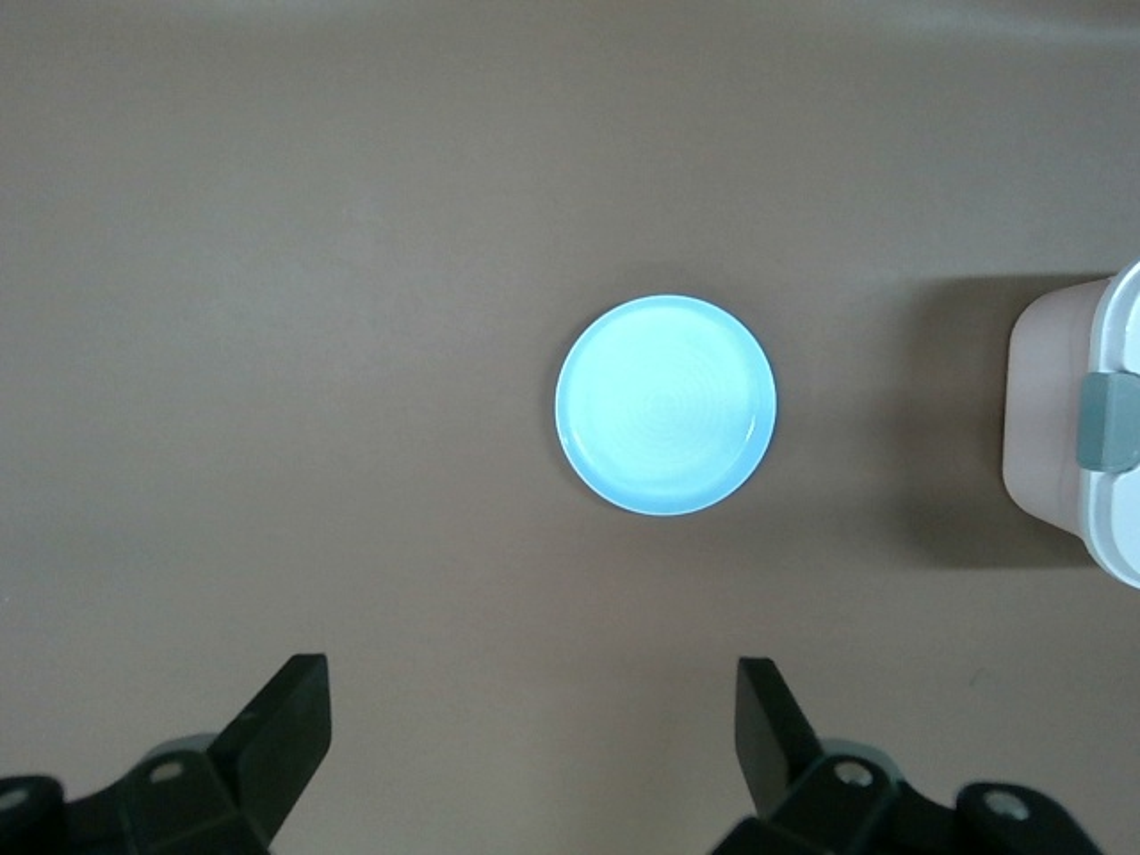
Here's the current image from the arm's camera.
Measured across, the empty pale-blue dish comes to 18.7 cm.
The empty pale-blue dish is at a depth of 59.5 cm.
